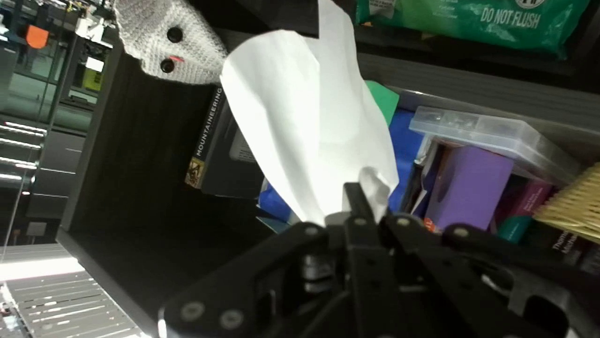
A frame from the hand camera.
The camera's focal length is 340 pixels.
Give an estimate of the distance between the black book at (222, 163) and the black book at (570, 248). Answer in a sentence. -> Measured point to point, the black book at (222, 163) and the black book at (570, 248) are 52.9 cm apart.
